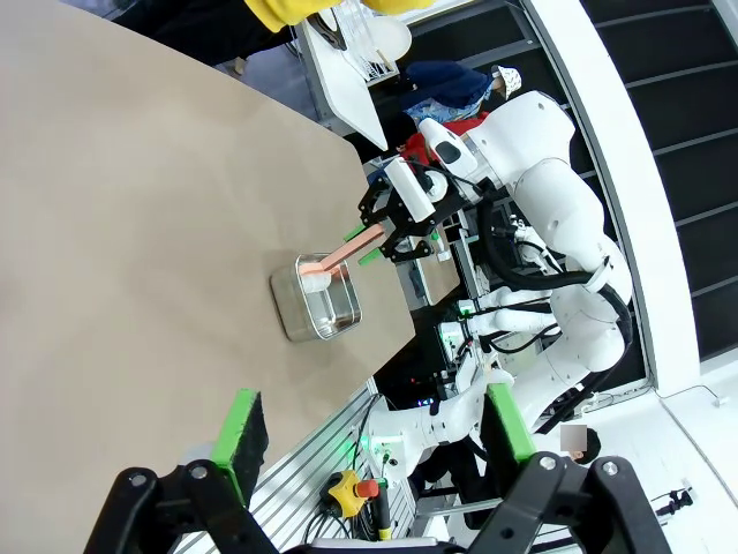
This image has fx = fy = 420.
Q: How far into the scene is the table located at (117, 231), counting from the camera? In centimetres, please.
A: Approx. 36.1 cm.
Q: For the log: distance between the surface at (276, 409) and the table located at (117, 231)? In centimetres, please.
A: Approx. 29.5 cm.
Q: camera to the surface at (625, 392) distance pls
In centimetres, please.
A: Approx. 397.1 cm.
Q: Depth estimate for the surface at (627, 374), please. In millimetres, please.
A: Approx. 3953 mm.
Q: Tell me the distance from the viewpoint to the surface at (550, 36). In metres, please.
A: Approx. 3.626 m.
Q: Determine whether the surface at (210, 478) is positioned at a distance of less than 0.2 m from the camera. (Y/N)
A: Y.
